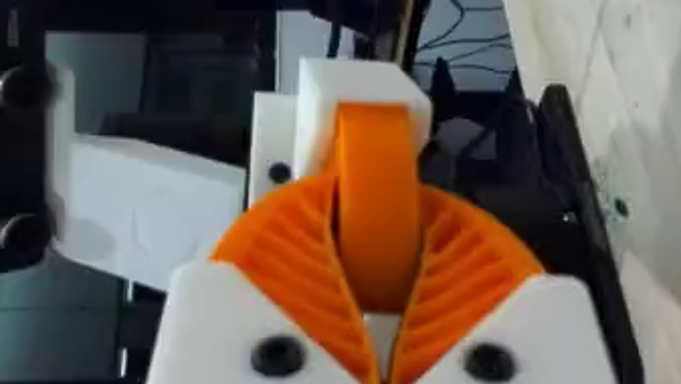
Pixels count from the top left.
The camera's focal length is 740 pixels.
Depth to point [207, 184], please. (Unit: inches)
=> 11.6 inches
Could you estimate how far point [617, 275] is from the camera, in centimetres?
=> 40.1 centimetres
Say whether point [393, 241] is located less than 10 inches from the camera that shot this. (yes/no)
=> Yes
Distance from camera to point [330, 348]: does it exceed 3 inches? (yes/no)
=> Yes
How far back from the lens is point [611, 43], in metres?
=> 0.406 metres
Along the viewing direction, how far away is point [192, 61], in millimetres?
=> 3817 millimetres
